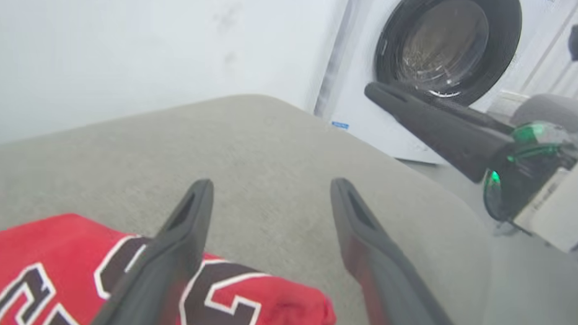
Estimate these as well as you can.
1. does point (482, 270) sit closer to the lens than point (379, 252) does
no
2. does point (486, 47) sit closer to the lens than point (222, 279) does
no
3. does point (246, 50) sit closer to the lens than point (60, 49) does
no
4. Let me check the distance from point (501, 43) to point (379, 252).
roughly 162.6 cm
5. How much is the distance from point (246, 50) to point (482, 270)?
roughly 71.2 cm
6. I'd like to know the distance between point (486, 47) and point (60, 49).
roughly 152.8 cm
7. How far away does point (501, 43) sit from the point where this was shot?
roughly 131.7 cm
